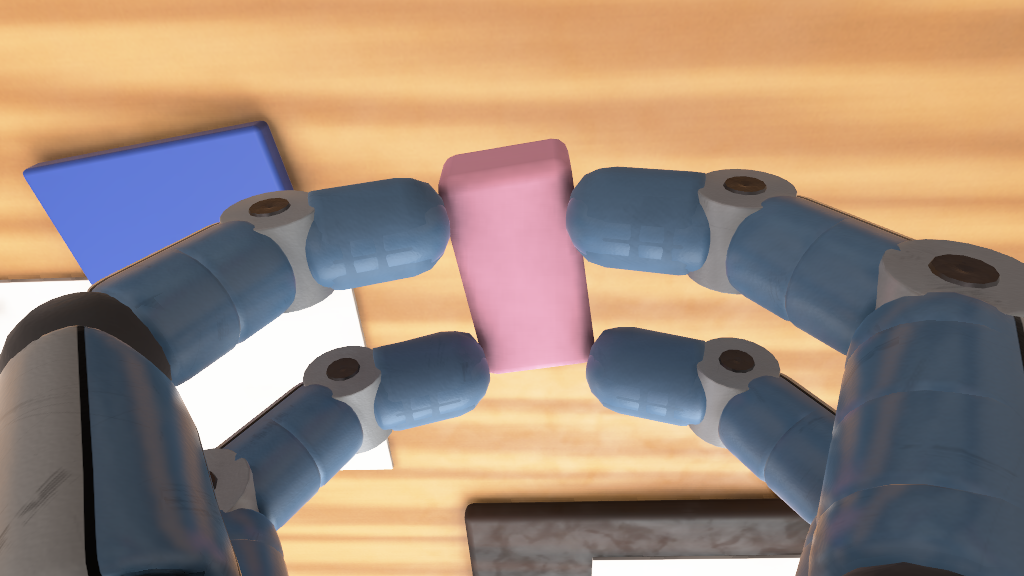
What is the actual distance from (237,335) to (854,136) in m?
0.394

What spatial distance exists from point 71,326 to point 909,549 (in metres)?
0.088

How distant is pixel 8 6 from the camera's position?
1.121ft

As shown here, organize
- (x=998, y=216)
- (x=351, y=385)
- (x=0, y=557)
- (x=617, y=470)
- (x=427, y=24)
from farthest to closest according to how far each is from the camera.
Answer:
(x=617, y=470) → (x=998, y=216) → (x=427, y=24) → (x=351, y=385) → (x=0, y=557)

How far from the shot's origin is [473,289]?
126mm

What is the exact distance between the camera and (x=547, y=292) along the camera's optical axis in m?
0.126

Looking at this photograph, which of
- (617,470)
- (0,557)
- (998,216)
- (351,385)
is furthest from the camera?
(617,470)

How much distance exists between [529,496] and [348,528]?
18.7 centimetres

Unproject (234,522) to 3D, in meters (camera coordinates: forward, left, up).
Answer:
(0.093, 0.043, -0.036)

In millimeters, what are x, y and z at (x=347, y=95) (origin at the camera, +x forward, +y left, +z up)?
(366, 100, 117)

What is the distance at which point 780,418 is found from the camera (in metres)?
0.106

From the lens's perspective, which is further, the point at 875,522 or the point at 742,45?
the point at 742,45

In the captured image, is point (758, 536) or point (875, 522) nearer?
point (875, 522)

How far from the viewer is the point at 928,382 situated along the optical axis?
58 mm

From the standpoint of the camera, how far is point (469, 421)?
517mm

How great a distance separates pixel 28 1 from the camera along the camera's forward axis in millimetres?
340

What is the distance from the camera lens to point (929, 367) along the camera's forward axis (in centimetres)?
6.0

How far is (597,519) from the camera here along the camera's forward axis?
1.816 ft

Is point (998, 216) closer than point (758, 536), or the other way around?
point (998, 216)

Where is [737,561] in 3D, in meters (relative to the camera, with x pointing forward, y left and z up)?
(0.577, -0.215, -0.261)

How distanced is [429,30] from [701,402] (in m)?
0.296

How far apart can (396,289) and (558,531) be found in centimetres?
28.6

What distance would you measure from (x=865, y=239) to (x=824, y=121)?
33.5 cm
